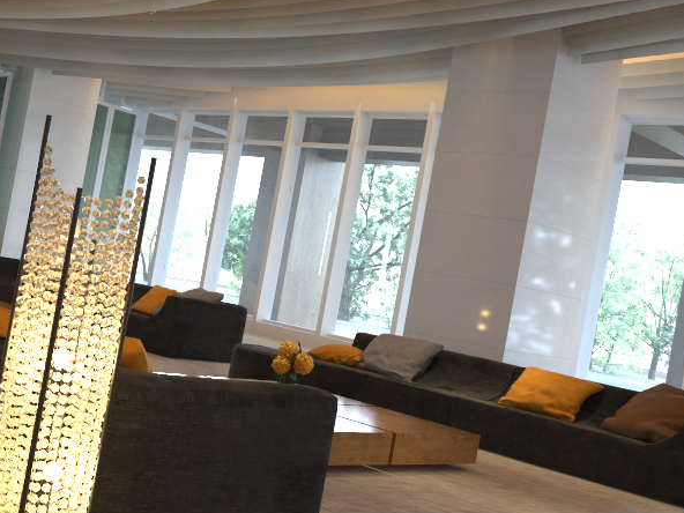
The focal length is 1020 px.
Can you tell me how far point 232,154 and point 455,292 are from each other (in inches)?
293

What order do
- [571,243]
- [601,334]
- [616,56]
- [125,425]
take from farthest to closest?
1. [601,334]
2. [571,243]
3. [616,56]
4. [125,425]

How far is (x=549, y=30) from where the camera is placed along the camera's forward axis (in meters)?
9.92

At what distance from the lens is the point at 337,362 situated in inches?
328

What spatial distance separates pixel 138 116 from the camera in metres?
18.4

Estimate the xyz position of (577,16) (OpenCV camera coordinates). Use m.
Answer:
(2.00, -2.04, 8.77)

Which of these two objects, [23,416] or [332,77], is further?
[332,77]

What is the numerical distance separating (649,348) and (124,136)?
1044 cm

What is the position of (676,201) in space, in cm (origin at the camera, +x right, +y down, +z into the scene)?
(378, -62, 1164)

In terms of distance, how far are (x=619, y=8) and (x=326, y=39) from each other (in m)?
4.29

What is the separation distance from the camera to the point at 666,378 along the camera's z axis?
11.4 m

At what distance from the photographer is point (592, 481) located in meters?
6.47

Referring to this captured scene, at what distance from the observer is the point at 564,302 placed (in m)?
10.4

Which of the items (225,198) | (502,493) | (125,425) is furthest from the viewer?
(225,198)

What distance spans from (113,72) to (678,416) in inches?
446

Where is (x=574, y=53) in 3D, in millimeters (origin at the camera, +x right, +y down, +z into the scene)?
(2212, -1926, 9805)

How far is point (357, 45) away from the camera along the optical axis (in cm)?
1153

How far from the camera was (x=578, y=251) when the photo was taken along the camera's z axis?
34.5 feet

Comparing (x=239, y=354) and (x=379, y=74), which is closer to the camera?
(x=239, y=354)

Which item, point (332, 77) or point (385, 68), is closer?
point (385, 68)

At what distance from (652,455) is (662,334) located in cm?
562

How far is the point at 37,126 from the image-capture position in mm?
16487

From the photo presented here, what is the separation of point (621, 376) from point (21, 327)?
34.0 feet
